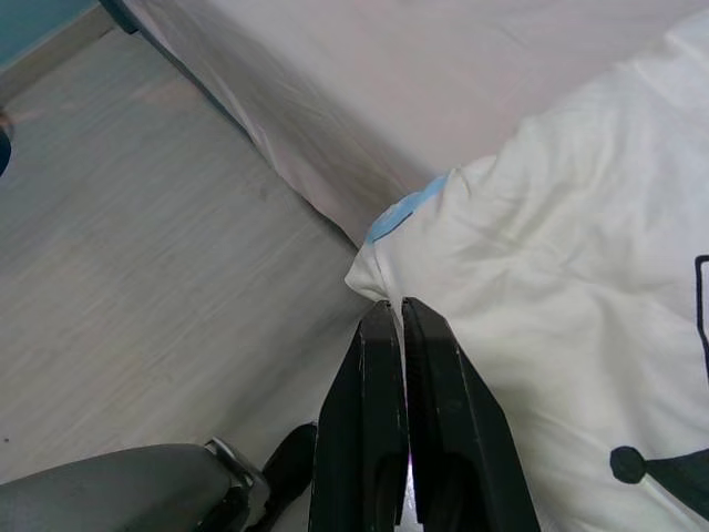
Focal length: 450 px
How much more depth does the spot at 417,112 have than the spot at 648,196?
Roughly 148 mm.
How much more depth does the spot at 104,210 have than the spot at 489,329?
Roughly 785 mm.
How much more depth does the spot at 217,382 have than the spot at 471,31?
Roughly 413 mm.
